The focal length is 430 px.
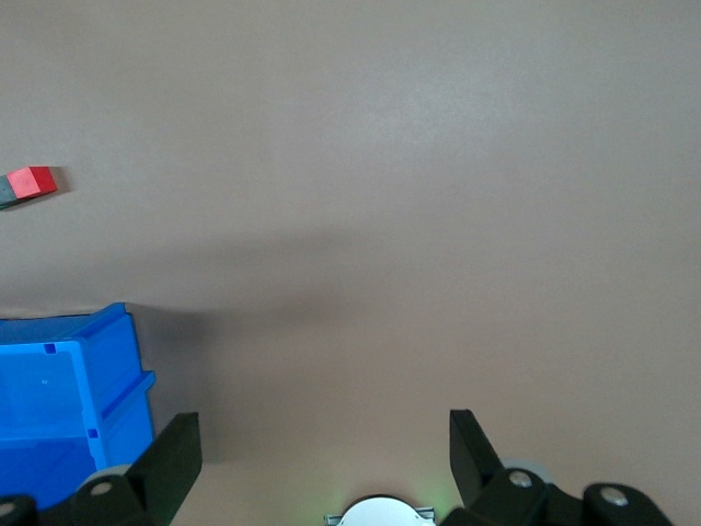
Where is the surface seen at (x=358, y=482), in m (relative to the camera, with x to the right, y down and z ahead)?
(0.009, 0.365, 0.706)

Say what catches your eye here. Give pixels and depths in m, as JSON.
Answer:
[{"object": "red cube", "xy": [33, 180], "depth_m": 0.561}, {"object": "bin", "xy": [67, 407], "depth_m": 0.682}]

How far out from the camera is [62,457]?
65.1cm

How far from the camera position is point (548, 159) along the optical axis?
576 millimetres

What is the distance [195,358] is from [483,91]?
574mm

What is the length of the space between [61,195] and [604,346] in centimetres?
83.4

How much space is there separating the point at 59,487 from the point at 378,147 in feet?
2.146

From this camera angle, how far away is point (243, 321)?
64.6 centimetres

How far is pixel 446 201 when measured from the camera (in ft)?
1.947

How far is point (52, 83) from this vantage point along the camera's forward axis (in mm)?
574

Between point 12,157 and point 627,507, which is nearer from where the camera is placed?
point 627,507

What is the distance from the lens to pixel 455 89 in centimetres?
55.9

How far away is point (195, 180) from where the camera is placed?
23.56 inches

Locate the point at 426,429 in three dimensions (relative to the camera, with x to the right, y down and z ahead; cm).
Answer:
(11.8, 26.4, 67.8)

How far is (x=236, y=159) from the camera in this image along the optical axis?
59.0 cm

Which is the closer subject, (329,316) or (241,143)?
(241,143)

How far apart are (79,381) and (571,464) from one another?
734 millimetres
